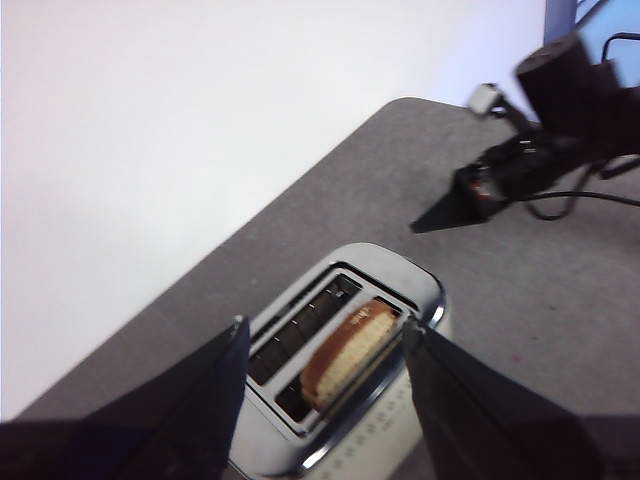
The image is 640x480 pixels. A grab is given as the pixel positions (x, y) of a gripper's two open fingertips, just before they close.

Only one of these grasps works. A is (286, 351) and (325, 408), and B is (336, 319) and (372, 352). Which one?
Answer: B

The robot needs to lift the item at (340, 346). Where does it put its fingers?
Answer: [[316, 340], [369, 370]]

